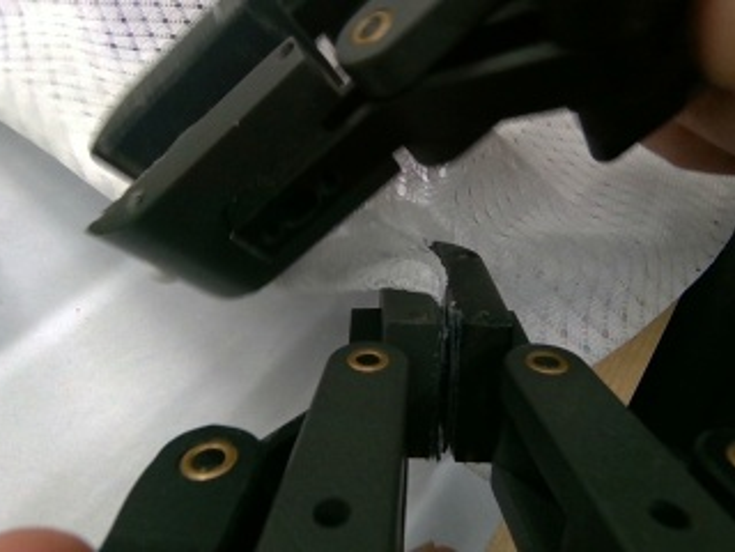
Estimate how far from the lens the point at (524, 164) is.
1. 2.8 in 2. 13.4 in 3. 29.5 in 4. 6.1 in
4.
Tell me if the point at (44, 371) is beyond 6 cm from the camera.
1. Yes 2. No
1.
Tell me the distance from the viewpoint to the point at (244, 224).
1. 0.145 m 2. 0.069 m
2.
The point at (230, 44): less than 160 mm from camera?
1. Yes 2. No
1.
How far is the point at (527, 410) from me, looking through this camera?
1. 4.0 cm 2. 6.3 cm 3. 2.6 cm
2.
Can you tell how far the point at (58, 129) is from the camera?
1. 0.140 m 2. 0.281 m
1.
